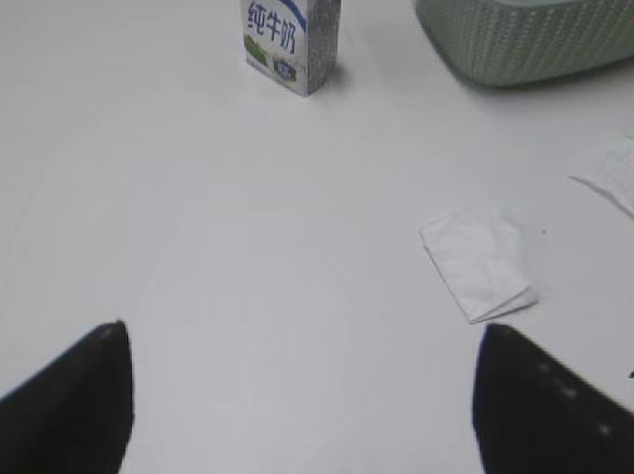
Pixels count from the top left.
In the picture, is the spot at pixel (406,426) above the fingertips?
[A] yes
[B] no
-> B
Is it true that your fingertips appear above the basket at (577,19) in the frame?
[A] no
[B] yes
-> A
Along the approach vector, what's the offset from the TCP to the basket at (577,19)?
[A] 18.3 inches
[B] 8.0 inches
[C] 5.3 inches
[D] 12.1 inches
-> D
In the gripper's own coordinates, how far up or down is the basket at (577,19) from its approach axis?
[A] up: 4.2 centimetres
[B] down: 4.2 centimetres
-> A
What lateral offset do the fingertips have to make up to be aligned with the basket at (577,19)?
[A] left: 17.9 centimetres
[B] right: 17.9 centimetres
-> B
